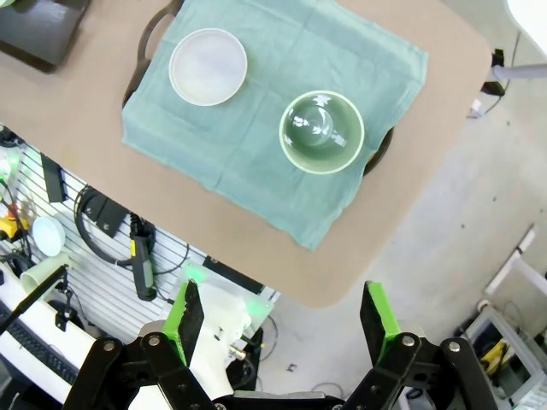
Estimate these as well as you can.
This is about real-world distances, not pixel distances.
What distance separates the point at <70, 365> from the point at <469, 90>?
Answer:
134.2cm
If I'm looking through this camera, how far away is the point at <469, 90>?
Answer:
42.6cm
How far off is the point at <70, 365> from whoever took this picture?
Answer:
81.7cm
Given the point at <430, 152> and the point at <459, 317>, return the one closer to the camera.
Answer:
The point at <430, 152>
